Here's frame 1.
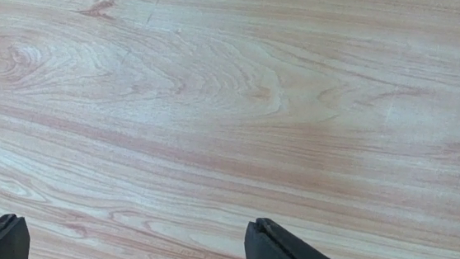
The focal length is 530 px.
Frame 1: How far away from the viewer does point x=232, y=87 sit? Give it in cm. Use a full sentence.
Seen from the camera, point x=232, y=87 lies at a depth of 31.6 centimetres.
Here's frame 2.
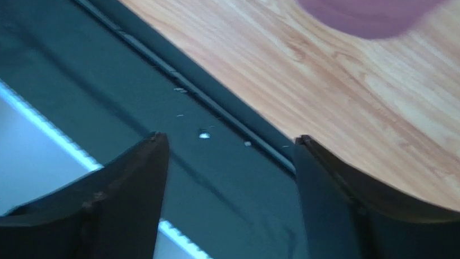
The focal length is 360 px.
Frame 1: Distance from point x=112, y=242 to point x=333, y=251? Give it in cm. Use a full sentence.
Going straight from point x=333, y=251 to point x=112, y=242 covers 13.9 centimetres.
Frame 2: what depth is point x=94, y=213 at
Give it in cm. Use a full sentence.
Point x=94, y=213 lies at roughly 7.6 centimetres from the camera.
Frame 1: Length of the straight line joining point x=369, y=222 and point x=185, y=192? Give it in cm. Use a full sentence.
As the crow flies, point x=369, y=222 to point x=185, y=192 is 10.7 centimetres.
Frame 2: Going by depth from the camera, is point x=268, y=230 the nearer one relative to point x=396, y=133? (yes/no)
no
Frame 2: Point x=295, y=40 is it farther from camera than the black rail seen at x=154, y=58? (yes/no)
no
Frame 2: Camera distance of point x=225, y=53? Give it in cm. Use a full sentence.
The camera is separated from point x=225, y=53 by 28.7 centimetres.
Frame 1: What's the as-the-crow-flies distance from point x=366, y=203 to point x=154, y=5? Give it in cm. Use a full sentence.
distance from point x=366, y=203 to point x=154, y=5 is roughly 16.6 centimetres
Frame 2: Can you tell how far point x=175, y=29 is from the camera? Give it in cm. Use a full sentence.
Along the camera's viewing axis, point x=175, y=29 is 29.2 centimetres out.
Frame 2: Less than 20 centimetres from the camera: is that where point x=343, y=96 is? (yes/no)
no
